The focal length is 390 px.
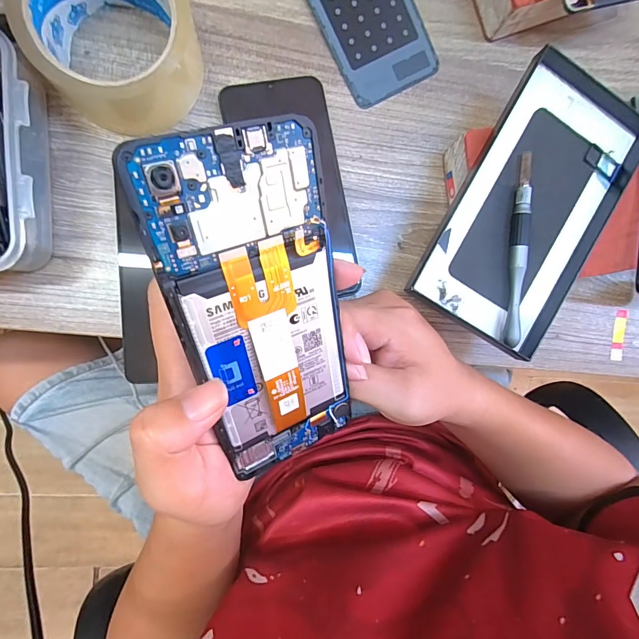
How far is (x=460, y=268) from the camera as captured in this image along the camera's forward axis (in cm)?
27.0

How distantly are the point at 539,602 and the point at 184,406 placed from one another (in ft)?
0.725

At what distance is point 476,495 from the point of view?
1.133 feet

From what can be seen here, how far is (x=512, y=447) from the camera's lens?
1.011 ft

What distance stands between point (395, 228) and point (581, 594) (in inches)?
10.17

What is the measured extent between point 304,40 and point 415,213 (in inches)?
5.97

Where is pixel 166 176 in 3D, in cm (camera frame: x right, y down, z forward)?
(-5.1, -4.7, 13.2)

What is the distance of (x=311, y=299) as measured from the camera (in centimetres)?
18.1

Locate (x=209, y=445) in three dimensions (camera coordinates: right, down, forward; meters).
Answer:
(-0.053, 0.061, 0.184)

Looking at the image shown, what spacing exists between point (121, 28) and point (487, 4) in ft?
0.879

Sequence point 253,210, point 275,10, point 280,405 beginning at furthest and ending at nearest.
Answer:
point 275,10, point 280,405, point 253,210

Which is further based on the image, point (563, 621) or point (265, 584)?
point (265, 584)

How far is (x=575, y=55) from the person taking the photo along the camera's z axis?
32.6 cm

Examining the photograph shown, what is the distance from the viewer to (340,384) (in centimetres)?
21.3

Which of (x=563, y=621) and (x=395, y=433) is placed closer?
(x=563, y=621)

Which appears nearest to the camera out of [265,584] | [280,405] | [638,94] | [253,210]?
[253,210]

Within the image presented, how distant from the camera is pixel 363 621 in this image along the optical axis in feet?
0.729

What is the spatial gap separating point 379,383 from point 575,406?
0.411 m

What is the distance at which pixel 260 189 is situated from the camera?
15.1cm

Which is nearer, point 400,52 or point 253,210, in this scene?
point 253,210

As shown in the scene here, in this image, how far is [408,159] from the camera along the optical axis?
1.010 ft

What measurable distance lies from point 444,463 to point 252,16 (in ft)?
1.354

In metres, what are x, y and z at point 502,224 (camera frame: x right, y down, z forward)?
(0.130, -0.067, 0.273)
